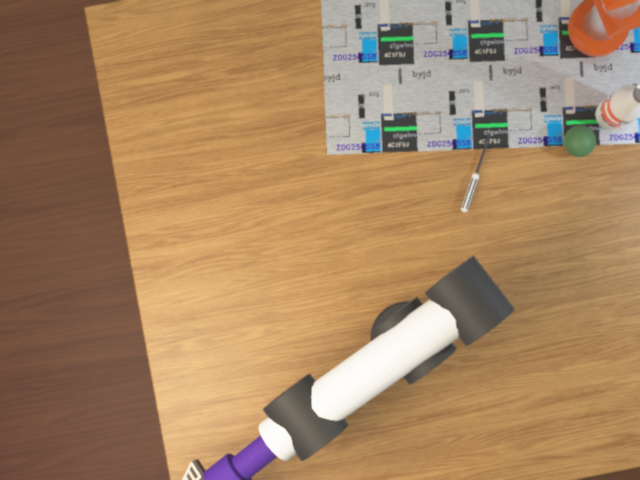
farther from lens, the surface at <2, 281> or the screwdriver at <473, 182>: the surface at <2, 281>
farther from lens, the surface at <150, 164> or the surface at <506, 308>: the surface at <150, 164>
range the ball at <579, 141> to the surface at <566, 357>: 0.4m
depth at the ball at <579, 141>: 2.2m
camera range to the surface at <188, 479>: 2.1m
